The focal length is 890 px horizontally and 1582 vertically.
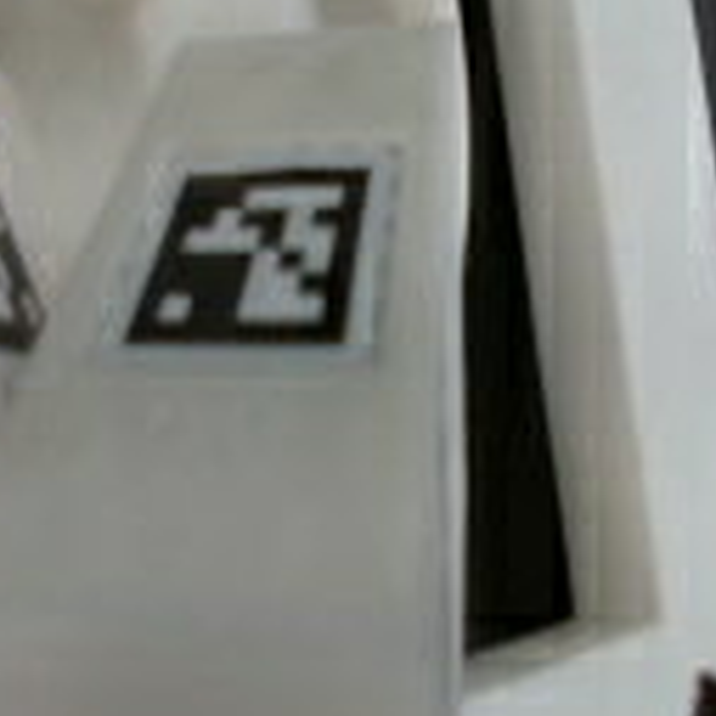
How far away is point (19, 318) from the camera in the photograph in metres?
0.10

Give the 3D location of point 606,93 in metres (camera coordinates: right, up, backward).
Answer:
(0.038, 0.023, -0.141)

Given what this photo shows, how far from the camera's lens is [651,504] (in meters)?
0.14

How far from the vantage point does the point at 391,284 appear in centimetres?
7.5

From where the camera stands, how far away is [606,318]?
0.464 ft

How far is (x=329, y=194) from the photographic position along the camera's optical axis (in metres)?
0.09

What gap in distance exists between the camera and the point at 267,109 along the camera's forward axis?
99mm

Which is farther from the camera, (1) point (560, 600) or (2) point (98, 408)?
(1) point (560, 600)

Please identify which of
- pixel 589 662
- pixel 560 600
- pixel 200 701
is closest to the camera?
pixel 200 701

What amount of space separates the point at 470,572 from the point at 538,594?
1.3cm

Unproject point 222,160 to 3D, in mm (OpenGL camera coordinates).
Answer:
(-14, 12, -92)

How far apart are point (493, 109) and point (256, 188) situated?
0.09 m

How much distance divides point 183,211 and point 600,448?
8.4 centimetres

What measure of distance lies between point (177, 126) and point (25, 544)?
44 mm

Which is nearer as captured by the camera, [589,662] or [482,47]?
[589,662]

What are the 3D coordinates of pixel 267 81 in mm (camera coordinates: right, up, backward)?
(-11, 18, -103)

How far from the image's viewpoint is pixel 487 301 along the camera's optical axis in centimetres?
16.6

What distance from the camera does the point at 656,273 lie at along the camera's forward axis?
14.0 centimetres

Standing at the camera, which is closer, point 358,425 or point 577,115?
point 358,425

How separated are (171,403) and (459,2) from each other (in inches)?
4.49

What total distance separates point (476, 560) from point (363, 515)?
0.10m

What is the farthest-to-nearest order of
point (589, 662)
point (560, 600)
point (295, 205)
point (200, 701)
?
1. point (560, 600)
2. point (589, 662)
3. point (295, 205)
4. point (200, 701)

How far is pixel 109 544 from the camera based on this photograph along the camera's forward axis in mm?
61
